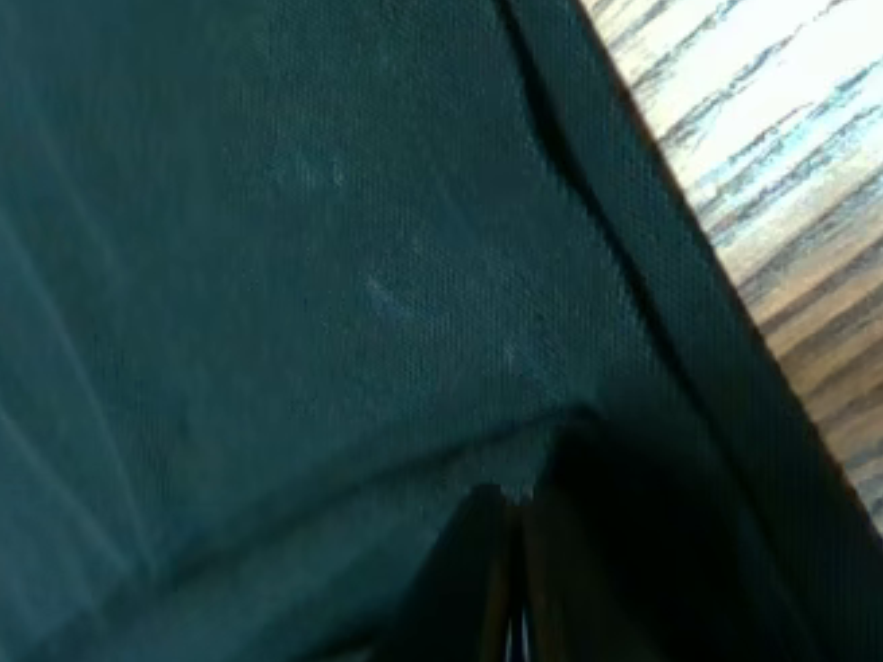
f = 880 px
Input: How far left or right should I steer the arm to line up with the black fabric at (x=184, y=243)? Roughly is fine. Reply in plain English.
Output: Roughly 0.06 metres left for the black fabric at (x=184, y=243).
